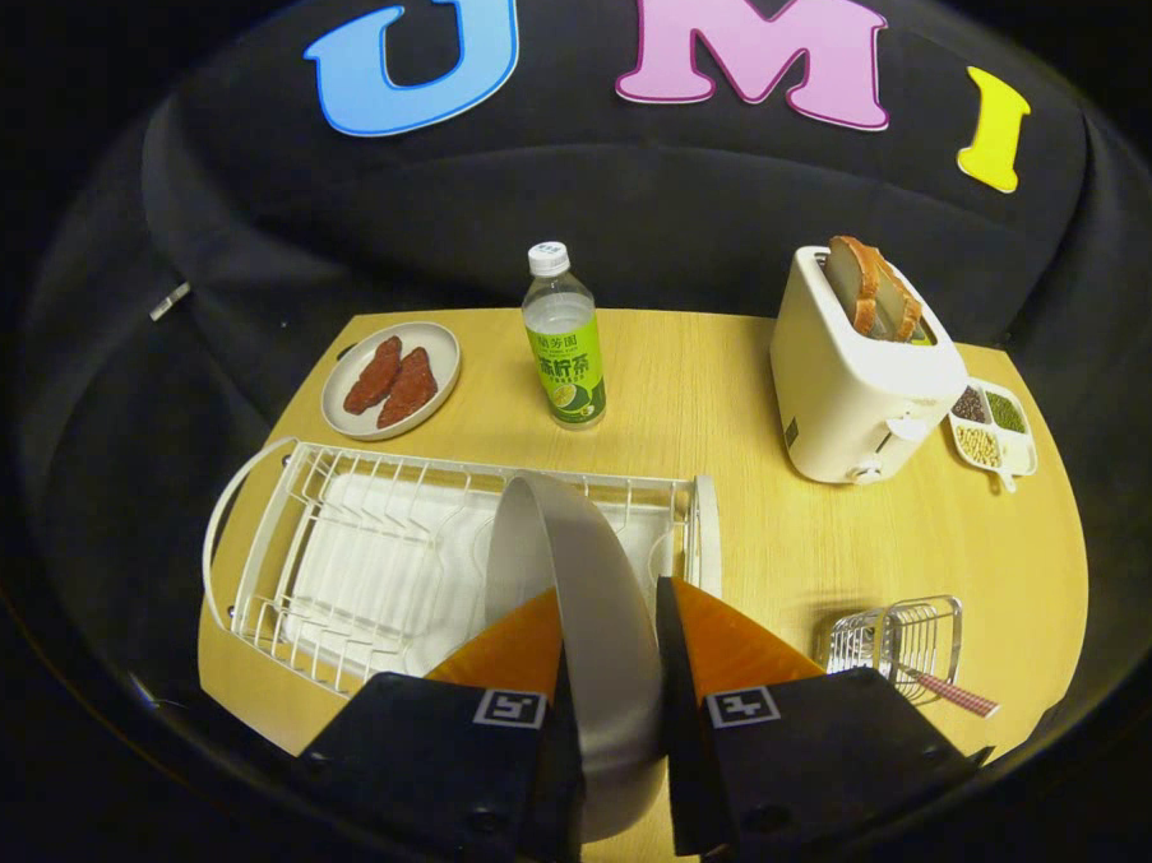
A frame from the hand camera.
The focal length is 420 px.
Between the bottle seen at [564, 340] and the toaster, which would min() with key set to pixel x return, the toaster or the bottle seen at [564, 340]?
The bottle.

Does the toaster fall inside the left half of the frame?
No.

